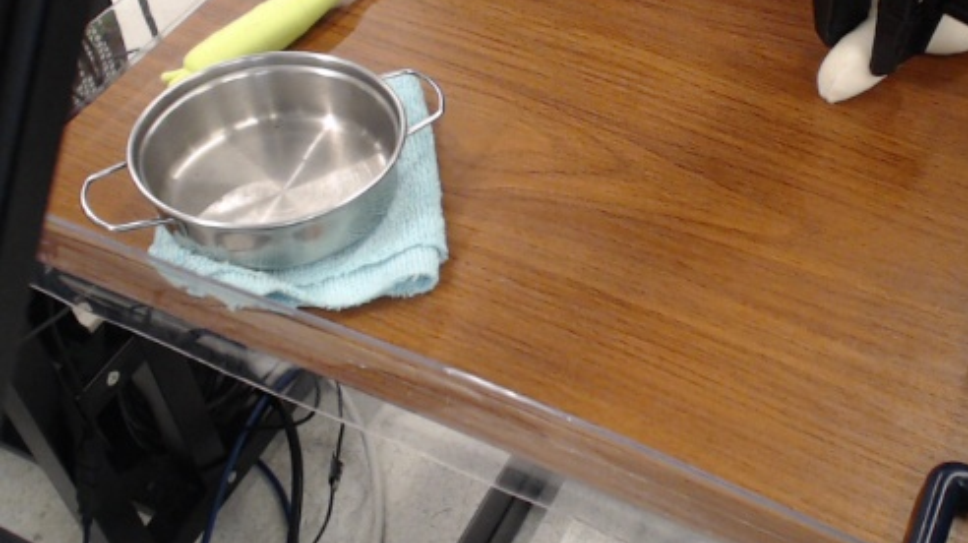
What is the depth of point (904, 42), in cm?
46.5
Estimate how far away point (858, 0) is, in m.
0.500
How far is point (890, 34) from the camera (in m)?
0.467
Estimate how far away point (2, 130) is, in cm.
15.7
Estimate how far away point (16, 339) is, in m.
0.173
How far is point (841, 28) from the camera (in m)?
0.501
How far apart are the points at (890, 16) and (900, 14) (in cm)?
0.5
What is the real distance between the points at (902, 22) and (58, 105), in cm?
35.1
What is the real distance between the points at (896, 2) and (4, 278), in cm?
35.4
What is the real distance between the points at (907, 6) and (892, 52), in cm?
2.5
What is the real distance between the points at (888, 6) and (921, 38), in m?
0.035
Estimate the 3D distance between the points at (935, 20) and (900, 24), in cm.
2.6
